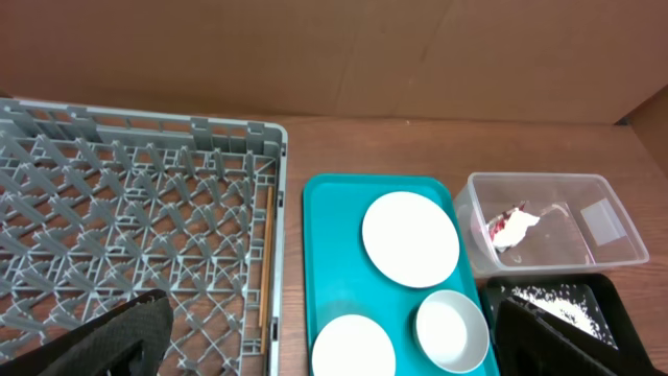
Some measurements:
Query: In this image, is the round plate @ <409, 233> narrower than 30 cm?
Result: yep
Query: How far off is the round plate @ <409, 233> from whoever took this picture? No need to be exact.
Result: 64 cm
